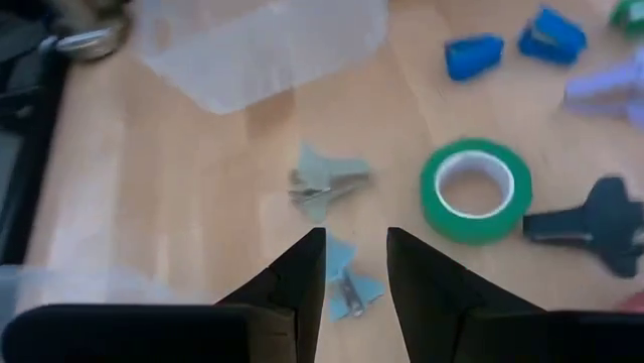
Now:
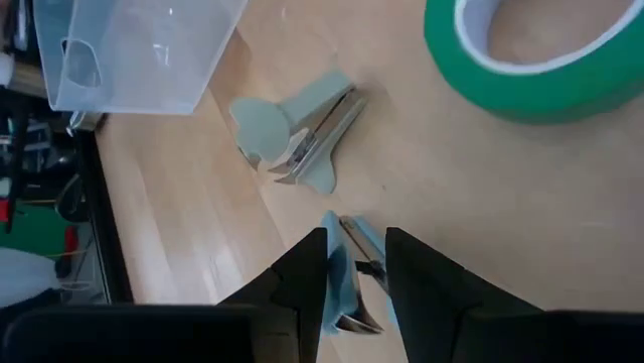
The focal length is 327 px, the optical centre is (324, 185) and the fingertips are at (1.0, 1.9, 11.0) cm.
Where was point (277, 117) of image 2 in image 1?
[324, 167]
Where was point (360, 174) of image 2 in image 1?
[341, 220]
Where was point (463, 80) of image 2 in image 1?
[428, 202]
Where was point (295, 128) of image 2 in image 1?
[330, 178]
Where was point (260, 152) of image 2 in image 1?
[310, 181]
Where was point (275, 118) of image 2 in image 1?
[323, 167]
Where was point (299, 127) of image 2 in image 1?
[331, 178]
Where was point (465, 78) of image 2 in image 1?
[430, 202]
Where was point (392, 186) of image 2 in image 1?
[361, 235]
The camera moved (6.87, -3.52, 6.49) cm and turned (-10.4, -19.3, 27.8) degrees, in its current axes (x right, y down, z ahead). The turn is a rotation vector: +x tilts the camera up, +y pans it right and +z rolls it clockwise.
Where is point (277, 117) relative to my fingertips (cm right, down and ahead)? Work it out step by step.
Match in image 1: (324, 167)
Lens distortion: small
With the camera's turn undone = (324, 167) rotated by (10.4, 19.3, -27.8) degrees = (411, 80)
Disparity in x = 411 - 277 = 134 px
Pixels from centre = 411 - 324 = 87 px
Depth = (focal length · move right - pixels from centre · move ahead) / disparity = (327 · 6.87 - 87 · 6.49) / 134 = (2246.49 - 564.63) / 134 = 1681.86 / 134 = 12.6 cm
Right of the camera = (x - centre x) · depth / focal length = (277 - 324) · 12.6 / 327 = -1.8 cm
Down from the camera = (y - centre y) · depth / focal length = (117 - 185) · 12.6 / 327 = -2.6 cm
Offset = (right, down, depth) - fingertips = (-1.8, -2.6, 12.6) - (1.0, 1.9, 11.0) = (-2.8, -4.5, 1.6) cm
Would closing now pinch that exact spot? no
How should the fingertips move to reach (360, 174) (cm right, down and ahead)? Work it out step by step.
Match in image 1: (341, 220)
Lens distortion: small
With the camera's turn undone = (341, 220) rotated by (10.4, 19.3, -27.8) degrees = (455, 122)
Disparity in x = 455 - 360 = 95 px
Pixels from centre = 455 - 324 = 131 px
Depth = (focal length · move right - pixels from centre · move ahead) / disparity = (327 · 6.87 - 131 · 6.49) / 95 = (2246.49 - 850.19) / 95 = 1396.3 / 95 = 14.7 cm
Right of the camera = (x - centre x) · depth / focal length = (360 - 324) · 14.7 / 327 = 1.6 cm
Down from the camera = (y - centre y) · depth / focal length = (174 - 185) · 14.7 / 327 = -0.5 cm
Offset = (right, down, depth) - fingertips = (1.6, -0.5, 14.7) - (1.0, 1.9, 11.0) = (0.6, -2.4, 3.7) cm
Would closing now pinch that exact spot? no
